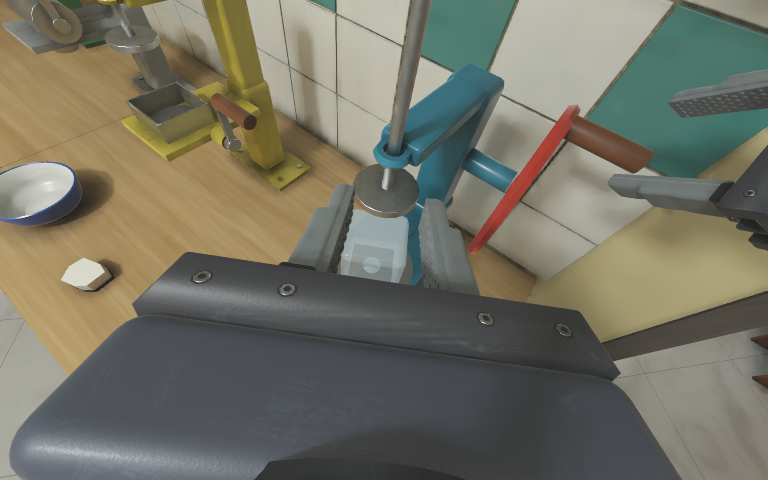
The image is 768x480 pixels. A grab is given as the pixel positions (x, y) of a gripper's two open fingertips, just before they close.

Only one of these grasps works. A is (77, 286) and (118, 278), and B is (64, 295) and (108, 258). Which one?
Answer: B

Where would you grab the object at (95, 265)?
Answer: [[72, 293], [109, 262]]

